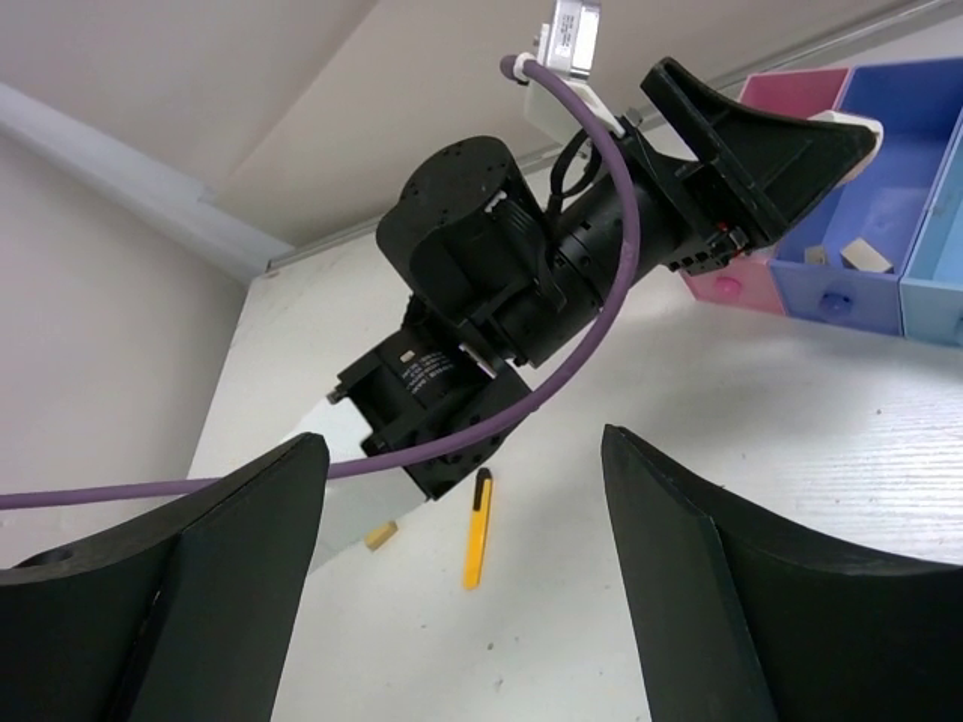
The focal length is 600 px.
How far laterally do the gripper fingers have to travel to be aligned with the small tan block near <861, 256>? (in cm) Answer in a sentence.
Centering the tool tip on the small tan block near <861, 256> calls for a sideways translation of 24.3 centimetres right.

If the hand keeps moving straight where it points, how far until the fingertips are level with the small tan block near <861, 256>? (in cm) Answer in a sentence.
The forward offset of the small tan block near <861, 256> from the gripper's fingertips along the tool axis is 20.8 centimetres.

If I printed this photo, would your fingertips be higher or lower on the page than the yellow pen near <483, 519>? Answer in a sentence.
The fingertips are higher in the photo.

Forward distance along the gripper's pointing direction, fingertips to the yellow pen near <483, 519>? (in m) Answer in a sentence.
Ignoring sideways offset, the yellow pen near <483, 519> is ahead of the fingertips along the approach axis by 0.145 metres.

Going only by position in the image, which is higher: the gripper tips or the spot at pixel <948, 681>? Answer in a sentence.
The gripper tips are higher in the image.

